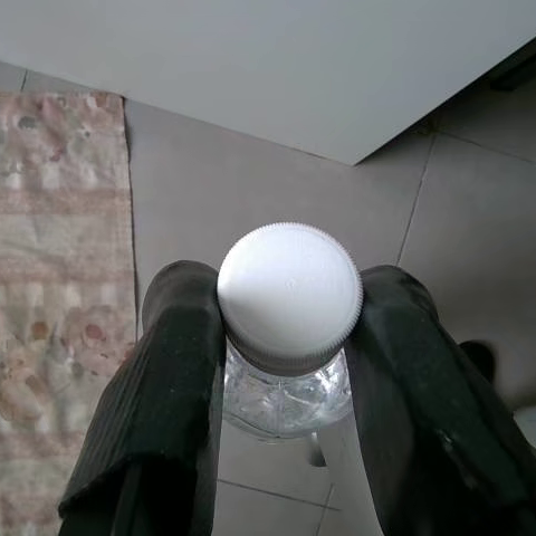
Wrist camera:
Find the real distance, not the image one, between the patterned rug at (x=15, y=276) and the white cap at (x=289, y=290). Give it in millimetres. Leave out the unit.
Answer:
643
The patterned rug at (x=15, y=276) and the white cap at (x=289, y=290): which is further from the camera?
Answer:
patterned rug
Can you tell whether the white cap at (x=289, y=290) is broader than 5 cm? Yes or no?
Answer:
no
